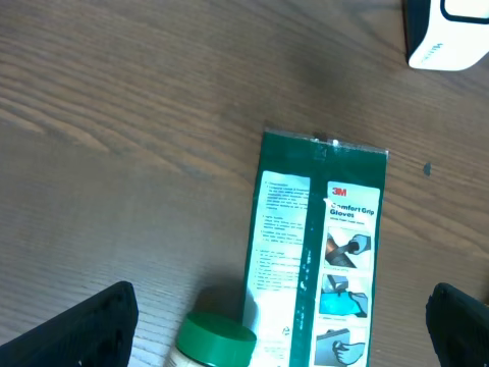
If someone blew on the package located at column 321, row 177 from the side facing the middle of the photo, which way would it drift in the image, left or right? Right
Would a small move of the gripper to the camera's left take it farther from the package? Yes
